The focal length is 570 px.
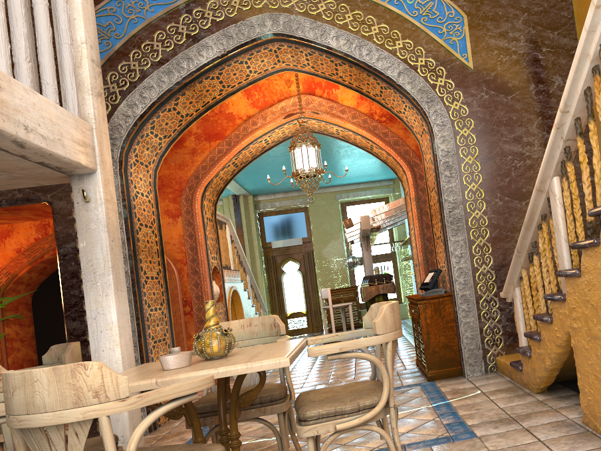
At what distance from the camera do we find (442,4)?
7.04 m

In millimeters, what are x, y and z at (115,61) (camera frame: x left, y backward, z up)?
(2053, -7328, 1852)

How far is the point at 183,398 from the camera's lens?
2522mm

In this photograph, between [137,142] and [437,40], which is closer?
[437,40]

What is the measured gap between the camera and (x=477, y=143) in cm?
682

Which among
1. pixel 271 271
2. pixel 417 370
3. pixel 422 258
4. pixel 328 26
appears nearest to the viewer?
pixel 328 26

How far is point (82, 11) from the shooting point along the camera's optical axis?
5.13m

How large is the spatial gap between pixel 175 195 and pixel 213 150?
981 millimetres

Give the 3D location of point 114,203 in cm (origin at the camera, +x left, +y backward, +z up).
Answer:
(145, -514, 16)

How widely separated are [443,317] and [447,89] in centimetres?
283

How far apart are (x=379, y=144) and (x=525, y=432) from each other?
22.6 ft

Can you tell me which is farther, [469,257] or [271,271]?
[271,271]

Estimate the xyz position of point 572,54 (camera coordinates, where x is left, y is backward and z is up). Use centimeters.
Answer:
(-339, -682, 222)

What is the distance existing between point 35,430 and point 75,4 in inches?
148

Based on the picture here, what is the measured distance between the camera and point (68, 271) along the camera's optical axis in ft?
23.4

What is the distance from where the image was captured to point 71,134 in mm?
4633

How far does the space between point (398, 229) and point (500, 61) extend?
11046mm

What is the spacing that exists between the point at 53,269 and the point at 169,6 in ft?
18.9

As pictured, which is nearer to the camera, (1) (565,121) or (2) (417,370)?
(1) (565,121)

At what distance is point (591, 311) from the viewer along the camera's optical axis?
349cm

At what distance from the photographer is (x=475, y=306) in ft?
21.4

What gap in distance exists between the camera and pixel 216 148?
1041 cm

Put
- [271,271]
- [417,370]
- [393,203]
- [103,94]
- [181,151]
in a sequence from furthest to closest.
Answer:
[271,271]
[393,203]
[181,151]
[417,370]
[103,94]
